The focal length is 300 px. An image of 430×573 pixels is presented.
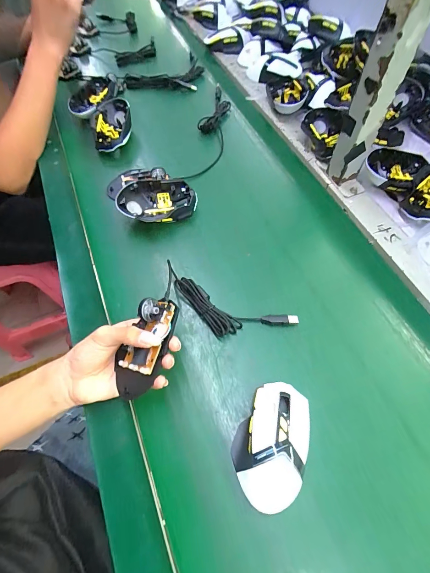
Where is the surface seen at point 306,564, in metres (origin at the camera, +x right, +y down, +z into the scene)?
(0.088, 0.265, 0.284)

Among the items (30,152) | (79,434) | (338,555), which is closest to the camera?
(338,555)

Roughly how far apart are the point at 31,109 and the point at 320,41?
630mm

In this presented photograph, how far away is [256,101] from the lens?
62.7cm

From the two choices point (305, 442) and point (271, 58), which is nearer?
point (305, 442)

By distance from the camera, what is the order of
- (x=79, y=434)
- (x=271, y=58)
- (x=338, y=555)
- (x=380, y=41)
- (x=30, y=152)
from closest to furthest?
(x=338, y=555) → (x=380, y=41) → (x=79, y=434) → (x=30, y=152) → (x=271, y=58)

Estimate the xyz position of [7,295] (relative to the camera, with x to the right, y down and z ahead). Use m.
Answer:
(-0.824, 0.036, 1.186)

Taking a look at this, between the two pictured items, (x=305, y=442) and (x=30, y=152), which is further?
(x=30, y=152)

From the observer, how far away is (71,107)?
58.1 cm

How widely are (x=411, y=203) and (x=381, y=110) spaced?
15.1 centimetres

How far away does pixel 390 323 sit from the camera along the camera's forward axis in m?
0.396

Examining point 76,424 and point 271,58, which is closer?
point 76,424

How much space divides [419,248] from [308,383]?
0.862 feet

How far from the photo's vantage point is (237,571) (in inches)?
11.41

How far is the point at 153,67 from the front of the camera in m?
0.735

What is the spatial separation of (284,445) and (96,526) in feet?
0.747

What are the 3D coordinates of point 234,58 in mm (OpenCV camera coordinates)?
(46, -553, 724)

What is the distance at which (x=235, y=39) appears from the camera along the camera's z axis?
0.716 meters

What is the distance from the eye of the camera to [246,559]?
0.964 feet

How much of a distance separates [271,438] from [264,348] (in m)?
0.112

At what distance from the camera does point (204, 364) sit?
0.375 metres

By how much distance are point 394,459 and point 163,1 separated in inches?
45.94

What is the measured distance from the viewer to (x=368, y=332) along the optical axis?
39.1 cm
